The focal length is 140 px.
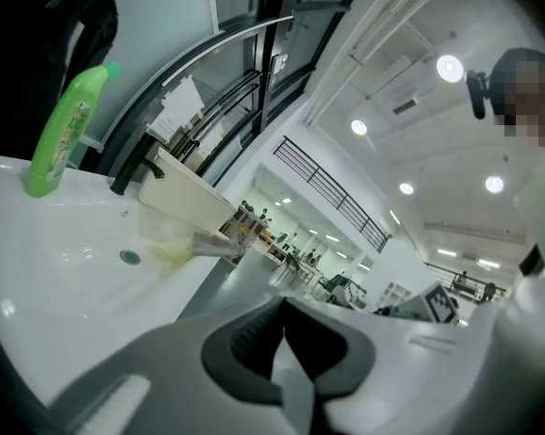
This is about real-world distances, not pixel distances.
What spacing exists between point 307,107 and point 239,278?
556.1 cm

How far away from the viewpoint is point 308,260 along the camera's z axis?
5.460m

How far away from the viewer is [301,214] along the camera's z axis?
5878 mm

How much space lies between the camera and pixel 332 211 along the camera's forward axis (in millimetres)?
5069

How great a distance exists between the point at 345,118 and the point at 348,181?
7.906 ft

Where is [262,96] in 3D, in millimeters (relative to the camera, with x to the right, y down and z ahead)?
(-195, -2107, 2067)

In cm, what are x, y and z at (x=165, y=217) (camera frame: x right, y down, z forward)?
(-35.3, -0.2, 41.1)

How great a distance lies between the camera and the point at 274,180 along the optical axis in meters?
5.166

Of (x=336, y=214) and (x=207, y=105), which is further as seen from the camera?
(x=336, y=214)

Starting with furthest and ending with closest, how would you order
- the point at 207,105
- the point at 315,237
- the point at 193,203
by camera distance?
the point at 315,237 → the point at 207,105 → the point at 193,203

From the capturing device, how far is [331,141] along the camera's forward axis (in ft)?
16.740

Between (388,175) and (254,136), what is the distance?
17.875ft

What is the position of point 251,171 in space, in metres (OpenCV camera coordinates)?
(-0.670, -1.440, 4.361)

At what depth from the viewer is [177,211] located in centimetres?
44.2

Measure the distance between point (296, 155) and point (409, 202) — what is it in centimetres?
545.7

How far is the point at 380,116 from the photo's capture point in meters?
3.273

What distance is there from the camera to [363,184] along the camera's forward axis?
211.72 inches

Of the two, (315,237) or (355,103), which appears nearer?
(355,103)

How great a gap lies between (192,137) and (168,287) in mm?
1889

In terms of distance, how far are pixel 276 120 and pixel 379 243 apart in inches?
260.23

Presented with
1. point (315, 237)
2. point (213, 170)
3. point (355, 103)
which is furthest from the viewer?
point (315, 237)

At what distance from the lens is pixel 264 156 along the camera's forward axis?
4.546 metres

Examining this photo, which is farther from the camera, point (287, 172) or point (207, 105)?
point (287, 172)
